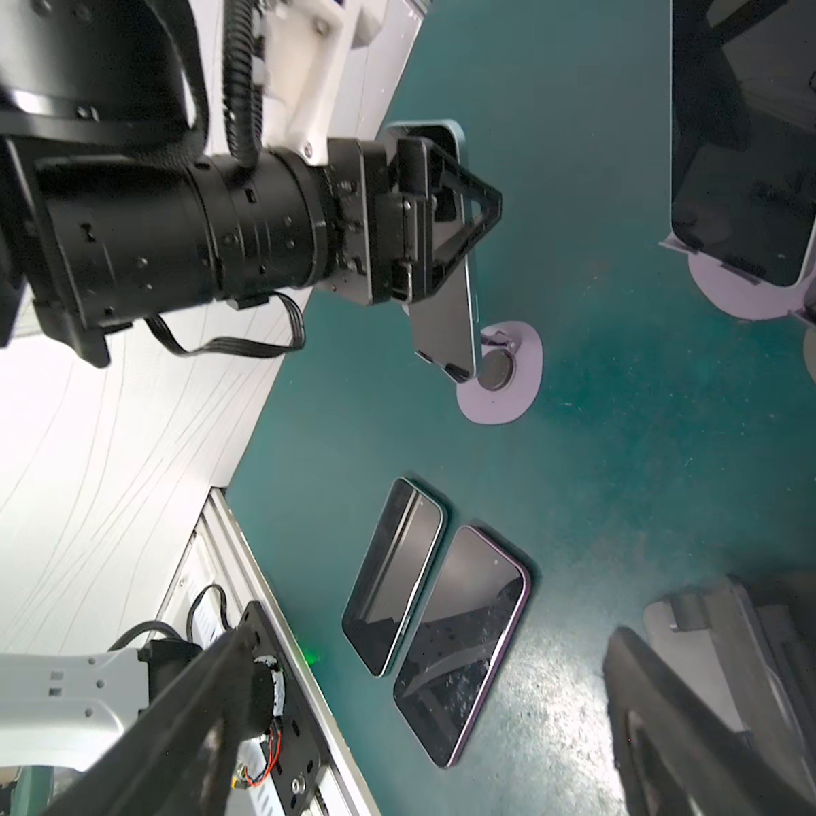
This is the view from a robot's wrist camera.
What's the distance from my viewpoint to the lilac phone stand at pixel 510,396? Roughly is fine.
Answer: Somewhere near 365 mm.
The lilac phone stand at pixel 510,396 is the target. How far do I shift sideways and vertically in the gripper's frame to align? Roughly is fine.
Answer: The gripper should go 71 mm to the right and 78 mm down.
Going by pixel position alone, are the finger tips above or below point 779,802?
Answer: The finger tips appear above point 779,802 in the photo.
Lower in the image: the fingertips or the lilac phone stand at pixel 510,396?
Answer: The fingertips are lower in the image.
